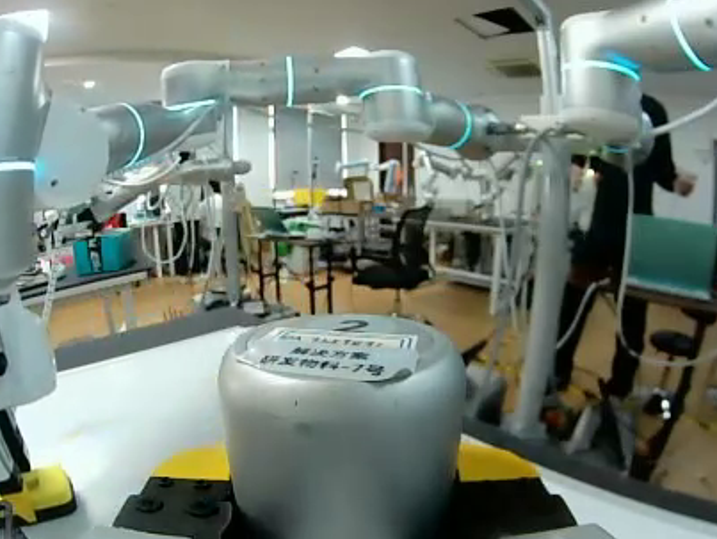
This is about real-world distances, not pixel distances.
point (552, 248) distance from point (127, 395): 100.9cm
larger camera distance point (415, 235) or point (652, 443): point (415, 235)
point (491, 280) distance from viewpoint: 339.9cm
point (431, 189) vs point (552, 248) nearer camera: point (552, 248)
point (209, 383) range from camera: 51.2cm
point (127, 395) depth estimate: 45.4cm
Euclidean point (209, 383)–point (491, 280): 324.4cm
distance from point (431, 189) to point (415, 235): 125.8cm
